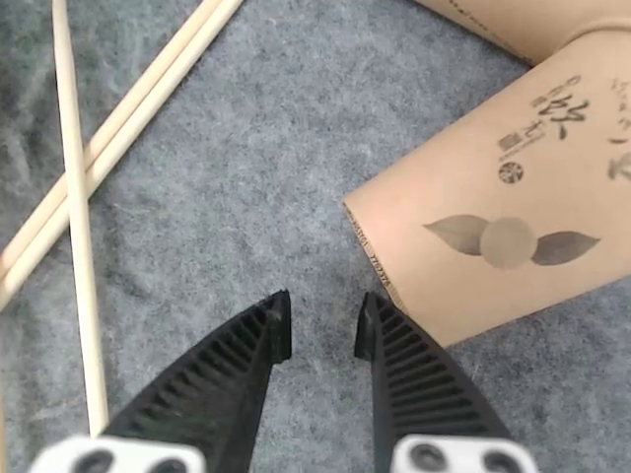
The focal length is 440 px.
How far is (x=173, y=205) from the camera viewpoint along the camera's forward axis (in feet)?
0.53

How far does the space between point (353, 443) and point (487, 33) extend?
15.1cm

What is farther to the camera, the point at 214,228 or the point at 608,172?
the point at 214,228

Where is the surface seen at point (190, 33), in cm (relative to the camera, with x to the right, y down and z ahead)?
(-5.0, -7.6, 16.7)

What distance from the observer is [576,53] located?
0.12m

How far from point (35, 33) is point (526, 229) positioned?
0.18m

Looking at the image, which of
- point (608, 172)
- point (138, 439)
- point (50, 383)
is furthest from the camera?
point (50, 383)

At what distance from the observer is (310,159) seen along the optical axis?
16.7cm

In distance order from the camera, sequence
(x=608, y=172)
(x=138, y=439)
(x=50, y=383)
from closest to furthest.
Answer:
(x=138, y=439) → (x=608, y=172) → (x=50, y=383)

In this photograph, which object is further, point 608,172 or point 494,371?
point 494,371

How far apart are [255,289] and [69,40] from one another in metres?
0.12

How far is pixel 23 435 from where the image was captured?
14.6 cm

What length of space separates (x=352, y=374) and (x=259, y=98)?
0.11 metres

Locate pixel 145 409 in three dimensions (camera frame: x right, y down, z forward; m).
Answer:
(-0.034, 0.033, 0.085)

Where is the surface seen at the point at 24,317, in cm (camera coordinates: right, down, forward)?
(-10.2, 2.7, 15.1)

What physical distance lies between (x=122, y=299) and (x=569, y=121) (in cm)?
14.6

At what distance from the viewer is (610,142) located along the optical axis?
0.10m

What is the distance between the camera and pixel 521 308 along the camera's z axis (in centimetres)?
11.7

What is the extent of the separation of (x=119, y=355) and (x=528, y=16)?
0.17 metres

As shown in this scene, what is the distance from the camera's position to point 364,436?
15.3 centimetres

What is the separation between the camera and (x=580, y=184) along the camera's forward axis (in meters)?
0.10

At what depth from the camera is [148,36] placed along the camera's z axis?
16.8 centimetres
